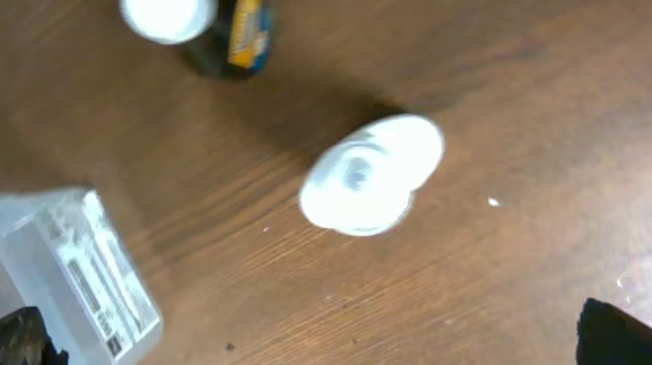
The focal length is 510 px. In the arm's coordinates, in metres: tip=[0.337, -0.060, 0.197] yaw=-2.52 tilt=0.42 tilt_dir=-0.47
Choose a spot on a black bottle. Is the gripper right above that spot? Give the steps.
Black bottle: pixel (189, 13)
Spot straight below the gripper: (366, 190)
Offset right in the picture ≈ -0.060 m
Offset up in the picture ≈ 0.080 m
Picture right, in the arm's axes = (cos(yaw), sin(yaw)) = (cos(-2.52), sin(-2.52)) = (-0.813, -0.582)
Picture up, in the arm's axes = (-sin(yaw), cos(yaw)) = (0.582, -0.813)
Move = offset right × picture right + offset up × picture up = -0.060 × (-0.813, -0.582) + 0.080 × (0.582, -0.813) = (0.095, -0.030) m
New position = tip + move = (0.337, -0.060) + (0.095, -0.030) = (0.432, -0.090) m
Distance to move = √(0.095² + (-0.030)²) = 0.100 m
Lined up (within 0.02 m)? 0.100 ≥ 0.02, so no
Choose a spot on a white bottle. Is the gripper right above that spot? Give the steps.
White bottle: pixel (369, 175)
Spot straight below the gripper: (366, 190)
Offset right in the picture ≈ 0.009 m
Offset up in the picture ≈ 0.022 m
Picture right, in the arm's axes = (cos(yaw), sin(yaw)) = (cos(-2.52), sin(-2.52)) = (-0.813, -0.582)
Picture up, in the arm's axes = (-sin(yaw), cos(yaw)) = (0.582, -0.813)
Move = offset right × picture right + offset up × picture up = 0.009 × (-0.813, -0.582) + 0.022 × (0.582, -0.813) = (0.005, -0.023) m
New position = tip + move = (0.337, -0.060) + (0.005, -0.023) = (0.342, -0.083) m
Distance to move = √(0.005² + (-0.023)²) = 0.024 m
Lined up (within 0.02 m)? 0.024 ≥ 0.02, so no
